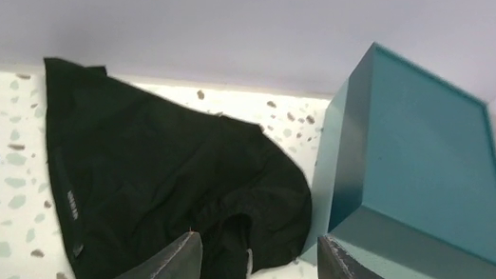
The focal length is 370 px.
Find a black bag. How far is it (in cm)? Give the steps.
Location: (159, 167)
Edge pixels: (48, 173), (309, 189)
Size in the image = √((309 − 48)² + (189 − 173)²) = 261 px
Actual size ≈ 33.0 cm
Depth = focal length × actual size ÷ size in the image = 370 × 33.0 ÷ 261 = 46.8 cm
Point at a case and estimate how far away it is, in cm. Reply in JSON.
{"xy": [415, 167], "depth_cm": 47.2}
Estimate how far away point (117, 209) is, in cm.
41.4
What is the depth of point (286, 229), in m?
0.477
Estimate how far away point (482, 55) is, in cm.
79.8
